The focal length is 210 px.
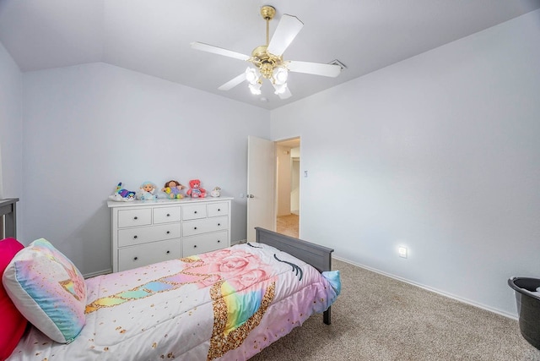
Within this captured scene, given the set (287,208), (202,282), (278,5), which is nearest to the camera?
(202,282)

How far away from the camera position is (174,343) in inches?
38.0

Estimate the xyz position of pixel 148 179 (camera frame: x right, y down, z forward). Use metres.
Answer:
(-1.67, -0.01, 2.84)

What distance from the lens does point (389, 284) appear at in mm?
2354

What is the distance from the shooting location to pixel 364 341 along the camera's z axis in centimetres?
152

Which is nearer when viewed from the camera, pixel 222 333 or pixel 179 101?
pixel 222 333

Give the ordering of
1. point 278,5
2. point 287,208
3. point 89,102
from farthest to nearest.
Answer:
point 287,208 > point 89,102 > point 278,5

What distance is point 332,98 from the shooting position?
3148 millimetres

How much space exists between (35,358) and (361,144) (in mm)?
3170

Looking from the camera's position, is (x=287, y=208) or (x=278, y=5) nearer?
(x=278, y=5)

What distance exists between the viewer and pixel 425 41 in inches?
81.6

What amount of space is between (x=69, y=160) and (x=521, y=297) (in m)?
4.34

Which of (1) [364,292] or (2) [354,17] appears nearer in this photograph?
(2) [354,17]

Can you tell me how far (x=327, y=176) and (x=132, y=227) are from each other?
2.66 m

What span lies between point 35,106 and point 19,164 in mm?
625

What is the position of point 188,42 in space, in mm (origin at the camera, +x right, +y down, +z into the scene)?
(-826, -1395, 2098)

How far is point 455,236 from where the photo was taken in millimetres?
2078

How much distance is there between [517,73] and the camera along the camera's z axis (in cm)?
177

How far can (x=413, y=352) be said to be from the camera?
143 cm

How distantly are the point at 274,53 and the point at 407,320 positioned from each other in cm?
239

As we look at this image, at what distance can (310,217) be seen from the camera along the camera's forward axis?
11.3ft

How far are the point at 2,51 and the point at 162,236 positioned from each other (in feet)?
6.94

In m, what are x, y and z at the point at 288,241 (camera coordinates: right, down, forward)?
(0.17, 0.58, 1.98)
